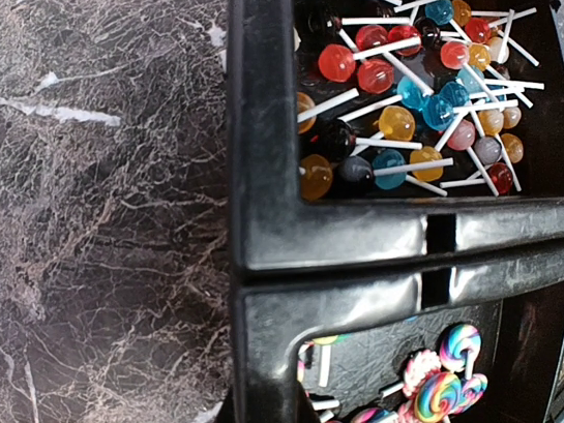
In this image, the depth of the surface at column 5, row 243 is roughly 5 inches.
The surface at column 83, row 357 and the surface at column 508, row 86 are 10 inches apart.
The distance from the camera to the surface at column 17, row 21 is 5 inches.
